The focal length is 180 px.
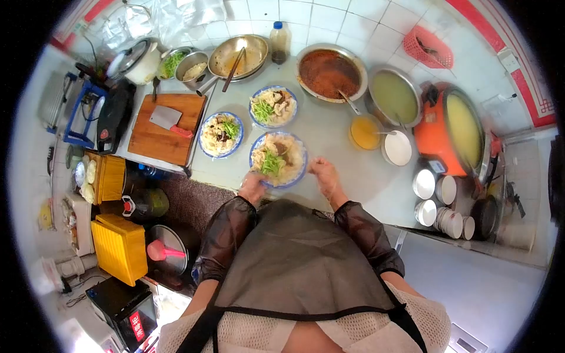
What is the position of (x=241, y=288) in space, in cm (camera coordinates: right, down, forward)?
(-6.3, 14.8, 20.9)

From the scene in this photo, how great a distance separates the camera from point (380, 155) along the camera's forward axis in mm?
686

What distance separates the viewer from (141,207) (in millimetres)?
1054

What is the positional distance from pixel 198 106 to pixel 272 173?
0.417 meters

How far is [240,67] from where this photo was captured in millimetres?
641

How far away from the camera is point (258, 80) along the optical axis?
673 millimetres

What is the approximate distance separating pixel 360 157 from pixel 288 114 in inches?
13.36

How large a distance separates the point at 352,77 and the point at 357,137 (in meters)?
0.242

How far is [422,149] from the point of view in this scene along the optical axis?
596 mm

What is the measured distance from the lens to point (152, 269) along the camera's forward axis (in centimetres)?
96.5

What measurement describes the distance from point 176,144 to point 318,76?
0.584 meters

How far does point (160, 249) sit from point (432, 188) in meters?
1.637

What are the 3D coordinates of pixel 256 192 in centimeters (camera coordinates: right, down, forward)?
(-8.6, 3.3, 49.3)

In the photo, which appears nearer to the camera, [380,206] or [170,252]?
[380,206]

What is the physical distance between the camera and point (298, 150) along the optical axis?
1.728 ft

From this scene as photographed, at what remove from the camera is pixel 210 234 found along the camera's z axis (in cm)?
42.0

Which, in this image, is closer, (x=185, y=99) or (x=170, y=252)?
(x=185, y=99)

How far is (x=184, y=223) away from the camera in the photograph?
1.346 metres

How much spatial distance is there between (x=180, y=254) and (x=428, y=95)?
1642 millimetres

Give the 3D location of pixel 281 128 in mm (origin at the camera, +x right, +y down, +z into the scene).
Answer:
(-23, -188, 630)
